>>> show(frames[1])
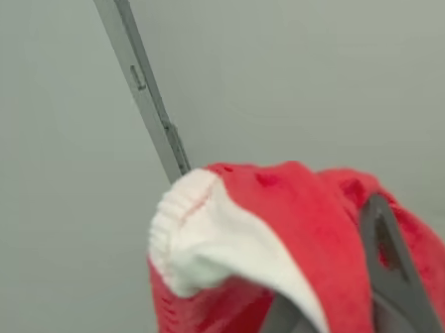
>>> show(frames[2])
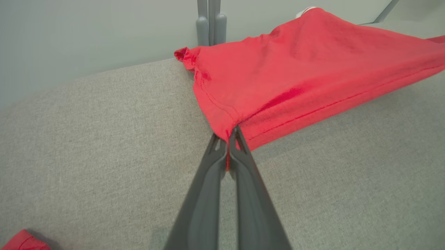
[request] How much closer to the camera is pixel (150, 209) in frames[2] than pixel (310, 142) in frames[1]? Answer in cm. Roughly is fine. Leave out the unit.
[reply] 66
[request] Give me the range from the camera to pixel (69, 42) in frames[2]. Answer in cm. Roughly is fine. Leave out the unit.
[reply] 47
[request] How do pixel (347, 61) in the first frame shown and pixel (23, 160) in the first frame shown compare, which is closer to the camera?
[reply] pixel (23, 160) in the first frame shown
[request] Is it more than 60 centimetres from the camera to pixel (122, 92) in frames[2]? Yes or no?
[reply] no
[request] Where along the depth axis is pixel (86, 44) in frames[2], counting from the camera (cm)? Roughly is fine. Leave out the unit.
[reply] 49
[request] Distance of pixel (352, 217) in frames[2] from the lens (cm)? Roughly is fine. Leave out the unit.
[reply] 20
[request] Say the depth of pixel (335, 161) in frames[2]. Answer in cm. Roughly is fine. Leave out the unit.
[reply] 23
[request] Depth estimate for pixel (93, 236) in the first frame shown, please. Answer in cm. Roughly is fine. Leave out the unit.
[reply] 65
